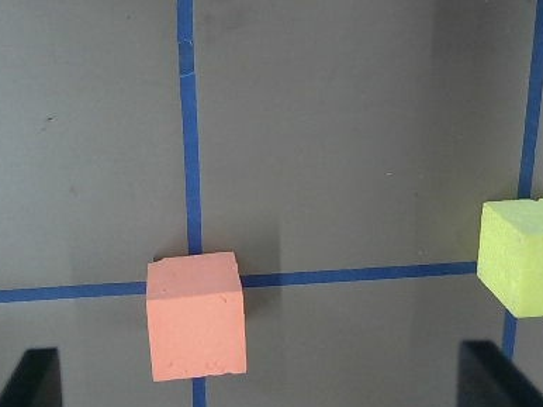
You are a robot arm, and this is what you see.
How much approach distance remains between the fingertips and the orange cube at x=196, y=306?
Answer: 24.0 cm
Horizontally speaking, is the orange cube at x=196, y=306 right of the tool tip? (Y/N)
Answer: N
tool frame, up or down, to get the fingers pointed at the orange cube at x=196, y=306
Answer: down
